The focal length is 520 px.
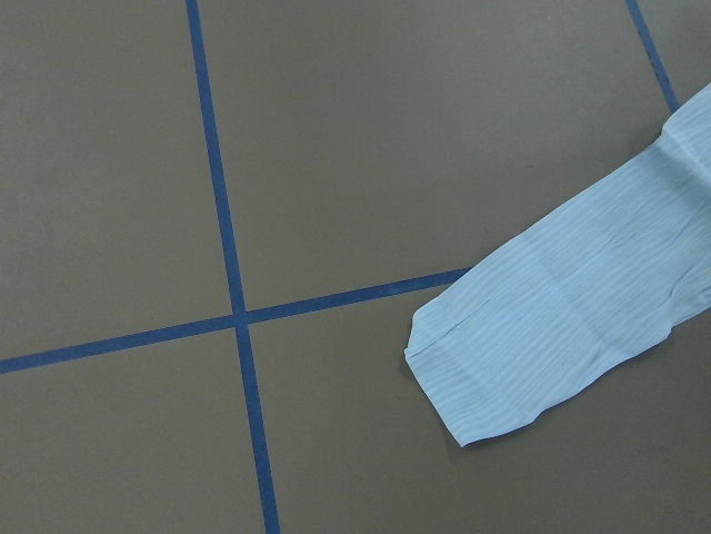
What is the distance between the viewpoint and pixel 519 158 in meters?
0.439

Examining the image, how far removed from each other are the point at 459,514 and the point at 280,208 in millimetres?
266

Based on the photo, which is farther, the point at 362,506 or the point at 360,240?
the point at 360,240

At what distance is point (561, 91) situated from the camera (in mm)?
456

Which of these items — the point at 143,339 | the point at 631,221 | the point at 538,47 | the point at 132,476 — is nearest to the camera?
the point at 132,476

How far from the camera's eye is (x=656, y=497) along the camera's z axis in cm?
37.4

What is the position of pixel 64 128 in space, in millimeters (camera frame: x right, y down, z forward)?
(-243, -118, 429)

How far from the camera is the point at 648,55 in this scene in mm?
470

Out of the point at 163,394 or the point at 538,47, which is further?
the point at 538,47

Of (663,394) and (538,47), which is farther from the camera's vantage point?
(538,47)

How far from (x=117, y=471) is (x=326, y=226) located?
0.235 metres

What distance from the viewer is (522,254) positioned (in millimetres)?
413

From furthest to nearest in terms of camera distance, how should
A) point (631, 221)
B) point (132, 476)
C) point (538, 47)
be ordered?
point (538, 47)
point (631, 221)
point (132, 476)

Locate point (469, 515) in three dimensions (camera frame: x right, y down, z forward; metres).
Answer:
(0.081, 0.175, 0.367)

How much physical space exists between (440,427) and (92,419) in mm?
253

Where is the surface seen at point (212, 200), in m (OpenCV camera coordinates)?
(-0.116, -0.056, 0.419)

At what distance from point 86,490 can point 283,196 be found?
25.8 cm

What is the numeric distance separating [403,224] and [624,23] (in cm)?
29.0

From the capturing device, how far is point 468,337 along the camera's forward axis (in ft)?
1.298

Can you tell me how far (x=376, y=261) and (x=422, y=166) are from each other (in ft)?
0.303

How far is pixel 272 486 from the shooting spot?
1.205 feet

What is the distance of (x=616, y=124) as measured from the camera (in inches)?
17.74

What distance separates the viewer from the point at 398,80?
0.453 meters
